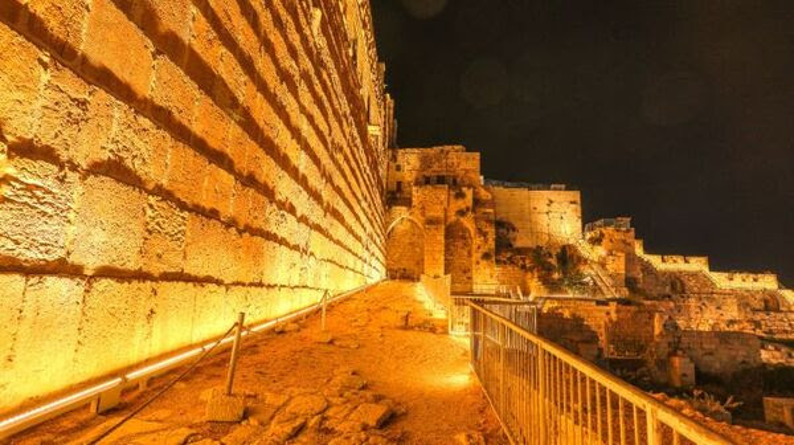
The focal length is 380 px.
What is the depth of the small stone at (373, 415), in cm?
316.2
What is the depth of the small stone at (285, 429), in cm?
273.9
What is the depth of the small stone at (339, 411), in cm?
321.4
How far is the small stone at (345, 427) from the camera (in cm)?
295.7
